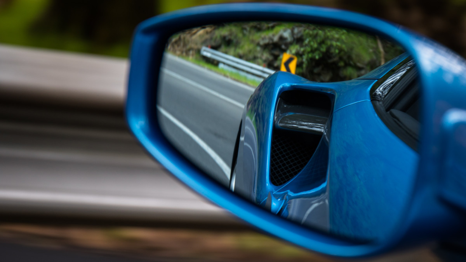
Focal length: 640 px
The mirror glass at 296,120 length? 17.5 centimetres.
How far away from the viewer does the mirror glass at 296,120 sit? 41.7 centimetres.
